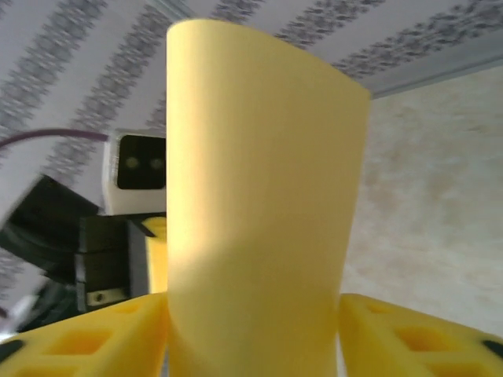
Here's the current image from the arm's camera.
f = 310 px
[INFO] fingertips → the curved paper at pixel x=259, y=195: 1.5 inches
